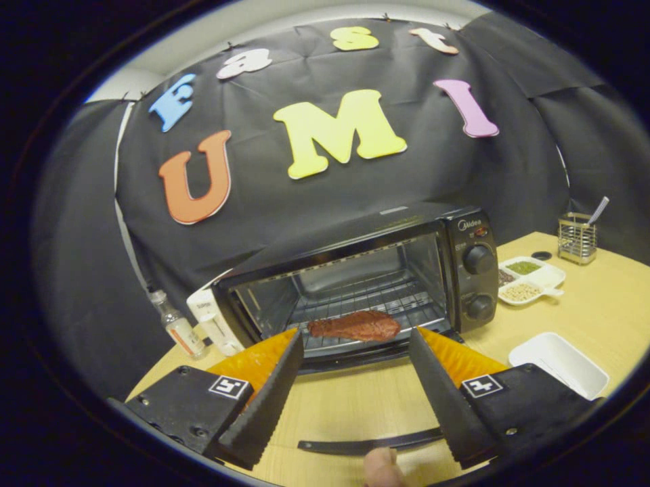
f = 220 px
The scene depth at the black toaster oven @ (470, 234) is 192 mm.
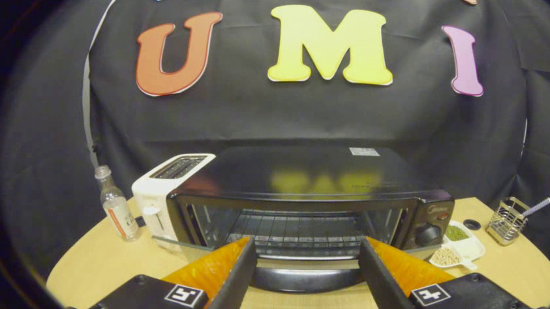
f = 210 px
The scene depth at the oven @ (310, 201) is 200 mm.
